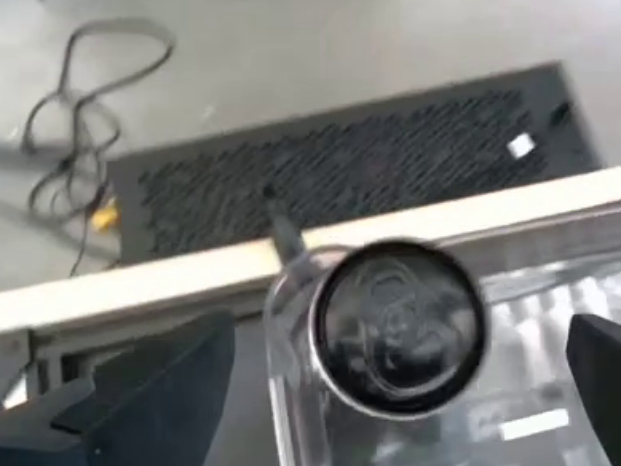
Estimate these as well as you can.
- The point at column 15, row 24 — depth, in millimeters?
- 1431 mm
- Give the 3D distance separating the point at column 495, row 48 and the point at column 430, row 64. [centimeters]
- 17.7 cm
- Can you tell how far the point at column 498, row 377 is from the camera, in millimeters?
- 300 mm
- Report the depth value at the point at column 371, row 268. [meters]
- 0.161 m
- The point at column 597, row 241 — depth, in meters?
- 0.315 m
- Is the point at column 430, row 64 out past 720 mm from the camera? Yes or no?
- Yes
